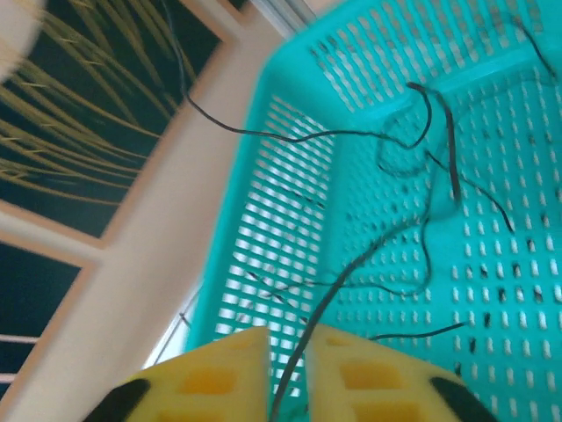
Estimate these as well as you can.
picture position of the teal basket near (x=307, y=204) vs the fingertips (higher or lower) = higher
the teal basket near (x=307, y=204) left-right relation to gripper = right
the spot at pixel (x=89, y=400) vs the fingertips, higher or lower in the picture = lower
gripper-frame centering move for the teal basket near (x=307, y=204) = right: 2.1 cm; down: 5.9 cm
